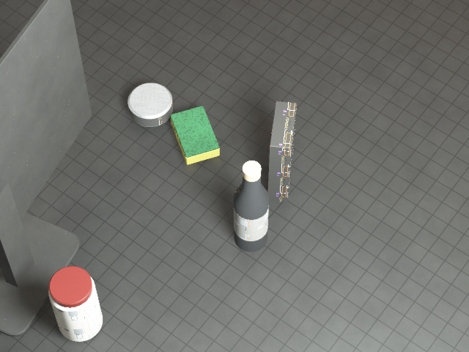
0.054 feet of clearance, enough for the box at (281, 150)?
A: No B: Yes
A
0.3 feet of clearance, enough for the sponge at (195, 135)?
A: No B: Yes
B
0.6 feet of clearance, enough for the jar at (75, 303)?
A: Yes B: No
A
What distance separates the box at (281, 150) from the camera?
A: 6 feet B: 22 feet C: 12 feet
A
